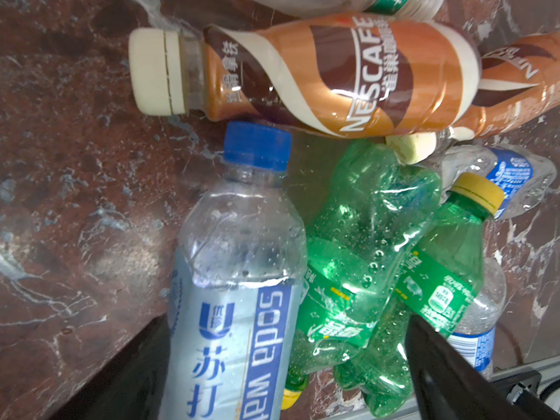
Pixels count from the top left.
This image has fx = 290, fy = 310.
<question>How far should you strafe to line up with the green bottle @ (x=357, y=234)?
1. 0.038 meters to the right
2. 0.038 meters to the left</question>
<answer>1.</answer>
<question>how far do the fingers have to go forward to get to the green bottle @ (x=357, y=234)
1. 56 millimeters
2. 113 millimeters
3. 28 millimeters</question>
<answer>1.</answer>
